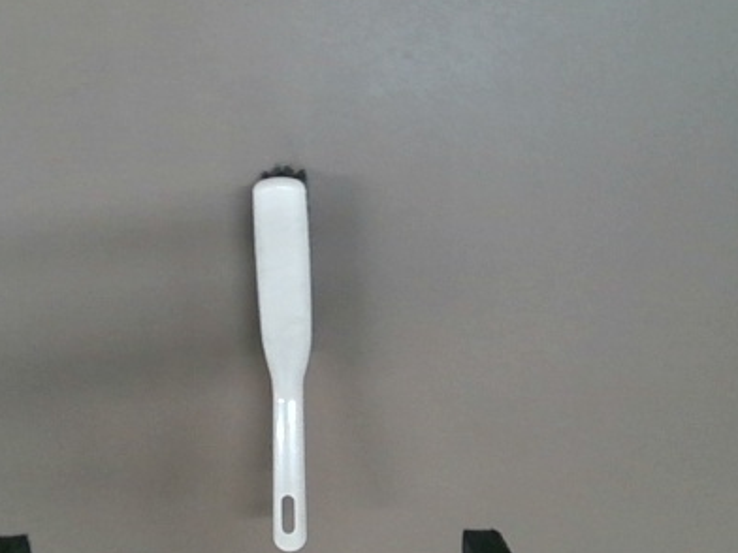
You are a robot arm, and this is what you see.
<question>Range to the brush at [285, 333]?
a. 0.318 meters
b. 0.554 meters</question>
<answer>b. 0.554 meters</answer>
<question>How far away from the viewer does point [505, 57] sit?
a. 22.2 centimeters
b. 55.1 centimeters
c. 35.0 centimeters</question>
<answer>b. 55.1 centimeters</answer>
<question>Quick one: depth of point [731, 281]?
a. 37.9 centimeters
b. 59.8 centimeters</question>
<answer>b. 59.8 centimeters</answer>
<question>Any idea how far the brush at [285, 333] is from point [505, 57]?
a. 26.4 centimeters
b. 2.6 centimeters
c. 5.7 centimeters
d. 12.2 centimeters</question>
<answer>a. 26.4 centimeters</answer>
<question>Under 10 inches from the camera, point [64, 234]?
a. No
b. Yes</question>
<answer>a. No</answer>
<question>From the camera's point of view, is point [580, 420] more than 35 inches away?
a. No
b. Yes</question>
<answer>a. No</answer>
